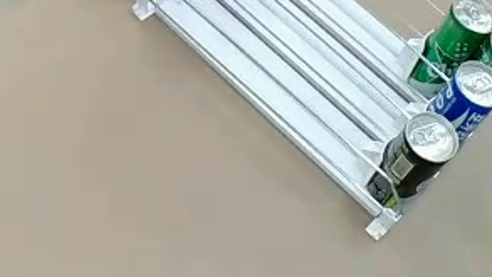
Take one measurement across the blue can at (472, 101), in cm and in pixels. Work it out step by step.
Actual size ≈ 4.6 cm
Opposite edges: (450, 81), (486, 113)
Apparent size = √((486 − 450)² + (113 − 81)²) = 48 px
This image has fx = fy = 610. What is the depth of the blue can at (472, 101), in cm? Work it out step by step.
Depth = focal length × actual size ÷ apparent size = 610 × 4.6 ÷ 48 = 58.5 cm
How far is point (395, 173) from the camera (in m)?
0.569
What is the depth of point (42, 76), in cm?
60.1
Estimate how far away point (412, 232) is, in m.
0.636
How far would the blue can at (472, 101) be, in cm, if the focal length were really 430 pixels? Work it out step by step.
Depth = focal length × actual size ÷ apparent size = 430 × 4.6 ÷ 48 = 41.2 cm
